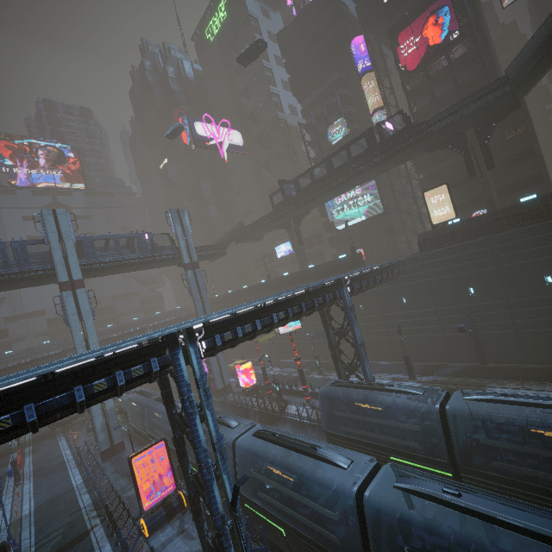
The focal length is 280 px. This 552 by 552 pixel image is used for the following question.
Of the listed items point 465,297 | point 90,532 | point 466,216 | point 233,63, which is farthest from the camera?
point 233,63

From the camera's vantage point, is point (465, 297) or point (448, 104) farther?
point (448, 104)

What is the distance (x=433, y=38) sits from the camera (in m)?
32.8

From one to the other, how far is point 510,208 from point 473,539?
1010 inches

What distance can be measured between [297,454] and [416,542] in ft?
21.7

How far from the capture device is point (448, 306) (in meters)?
28.7

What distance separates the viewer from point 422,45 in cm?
3372

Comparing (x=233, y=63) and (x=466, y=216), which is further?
(x=233, y=63)

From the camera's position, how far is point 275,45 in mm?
64250

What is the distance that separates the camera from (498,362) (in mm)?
26438

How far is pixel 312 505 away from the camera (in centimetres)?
1152

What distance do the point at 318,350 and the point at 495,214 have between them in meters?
27.8

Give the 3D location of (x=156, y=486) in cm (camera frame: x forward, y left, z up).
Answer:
(2180, 943, -1665)

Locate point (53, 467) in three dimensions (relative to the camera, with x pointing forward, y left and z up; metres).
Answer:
(30.44, 24.59, -21.16)

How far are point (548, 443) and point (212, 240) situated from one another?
2991 inches

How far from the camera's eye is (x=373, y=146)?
31.7m

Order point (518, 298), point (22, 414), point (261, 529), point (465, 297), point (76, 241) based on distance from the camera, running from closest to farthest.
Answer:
point (22, 414) < point (261, 529) < point (518, 298) < point (465, 297) < point (76, 241)

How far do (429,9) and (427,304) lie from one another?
34.8 m

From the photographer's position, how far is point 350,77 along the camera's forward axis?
46.8 m

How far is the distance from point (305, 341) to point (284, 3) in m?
93.9

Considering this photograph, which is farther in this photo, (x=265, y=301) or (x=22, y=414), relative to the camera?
(x=265, y=301)

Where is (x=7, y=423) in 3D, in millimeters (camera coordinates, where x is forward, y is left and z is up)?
(8648, 8419, -4608)

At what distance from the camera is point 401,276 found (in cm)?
3138
